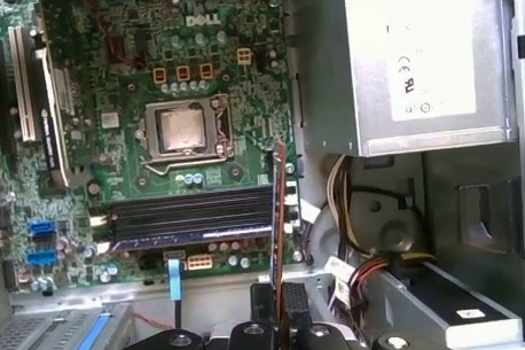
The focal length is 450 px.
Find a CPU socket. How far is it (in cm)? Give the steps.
Pixel: (188, 129)
Opposite edges: (143, 133), (230, 126)
Size in pixels = √((230 − 143)² + (133 − 126)²) = 87 px
True size ≈ 6.9 cm
Depth = focal length × true size ÷ size in pixels = 450 × 6.9 ÷ 87 = 35.7 cm
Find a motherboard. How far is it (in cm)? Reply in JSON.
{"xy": [138, 108], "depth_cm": 36.0}
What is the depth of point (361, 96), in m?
0.222
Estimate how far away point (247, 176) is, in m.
0.367
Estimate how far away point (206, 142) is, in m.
0.359
